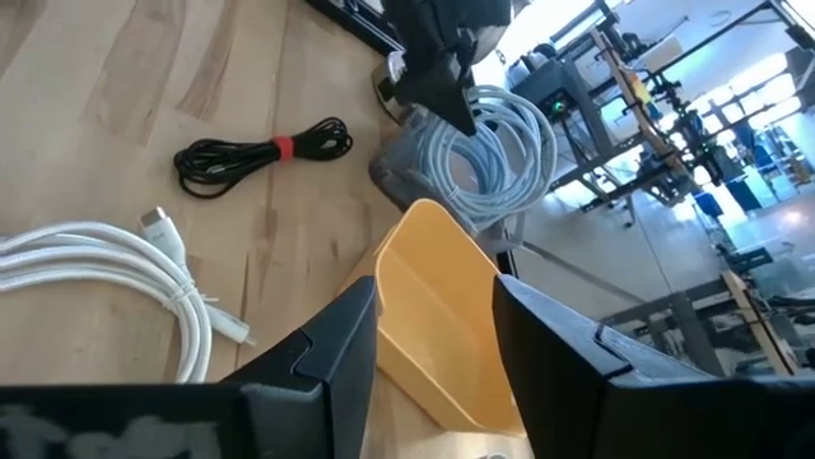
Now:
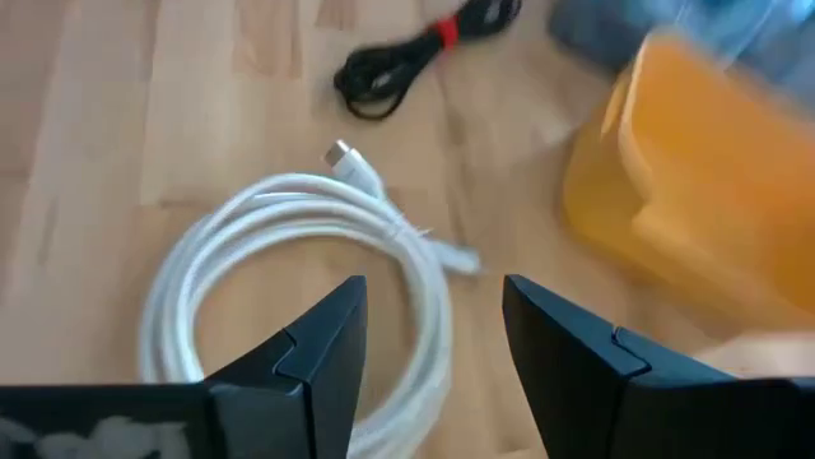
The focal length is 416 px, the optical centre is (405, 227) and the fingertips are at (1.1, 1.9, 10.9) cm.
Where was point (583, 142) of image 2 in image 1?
[362, 261]
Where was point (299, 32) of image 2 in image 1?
[158, 109]
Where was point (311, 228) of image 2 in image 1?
[105, 274]
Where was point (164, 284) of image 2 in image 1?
out of view
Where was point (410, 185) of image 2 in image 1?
[213, 259]
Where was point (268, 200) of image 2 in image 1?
[68, 240]
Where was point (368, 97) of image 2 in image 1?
[200, 179]
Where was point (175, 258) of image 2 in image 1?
out of view
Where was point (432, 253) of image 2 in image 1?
[207, 317]
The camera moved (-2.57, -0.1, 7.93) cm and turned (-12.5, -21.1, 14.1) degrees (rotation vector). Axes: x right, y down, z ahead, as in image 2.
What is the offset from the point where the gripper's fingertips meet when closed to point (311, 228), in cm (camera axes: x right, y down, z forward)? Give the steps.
In image 1: (105, 274)
Lens distortion: small
Corrected for the turn = (105, 274) rotated by (12.5, 21.1, -14.1) degrees = (303, 225)
Disparity in x = 303 - 311 = -8 px, too small to triangulate
Depth by eye ≈ 22.1 cm
Right of the camera = (x - centre x) * depth / focal length = (311 - 405) * 22.1 / 416 = -5.0 cm
Down from the camera = (y - centre y) * depth / focal length = (228 - 227) * 22.1 / 416 = 0.1 cm
Offset = (right, down, depth) - fingertips = (-5.0, 0.1, 22.1) - (1.1, 1.9, 10.9) = (-6.1, -1.8, 11.2) cm
Would closing now pinch that exact spot? no
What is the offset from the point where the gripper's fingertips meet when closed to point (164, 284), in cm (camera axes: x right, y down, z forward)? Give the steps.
In image 1: out of view, so can't triangulate
Depth by eye ≈ 18.7 cm
Right of the camera = (x - centre x) * depth / focal length = (164 - 405) * 18.7 / 416 = -10.8 cm
Down from the camera = (y - centre y) * depth / focal length = (284 - 227) * 18.7 / 416 = 2.6 cm
Offset = (right, down, depth) - fingertips = (-10.8, 2.6, 18.7) - (1.1, 1.9, 10.9) = (-11.9, 0.7, 7.8) cm
Would closing now pinch that exact spot? no
